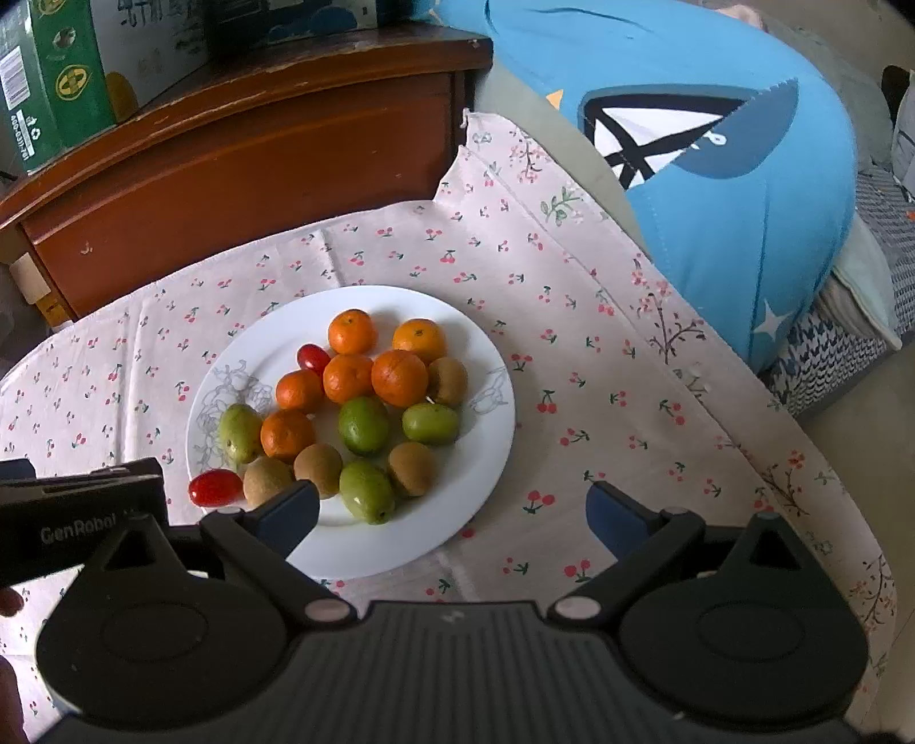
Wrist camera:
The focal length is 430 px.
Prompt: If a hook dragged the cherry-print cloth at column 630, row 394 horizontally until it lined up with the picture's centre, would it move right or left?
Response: left

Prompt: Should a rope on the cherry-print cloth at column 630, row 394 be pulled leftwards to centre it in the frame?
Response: yes

